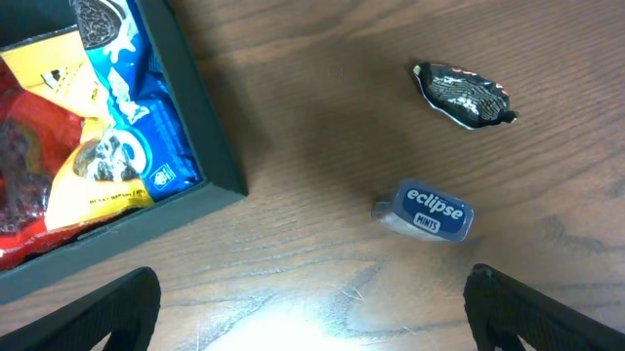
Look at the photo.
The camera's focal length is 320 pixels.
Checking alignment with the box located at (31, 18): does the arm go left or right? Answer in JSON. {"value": "left"}
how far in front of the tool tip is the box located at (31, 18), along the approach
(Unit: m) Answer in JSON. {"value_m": 0.179}
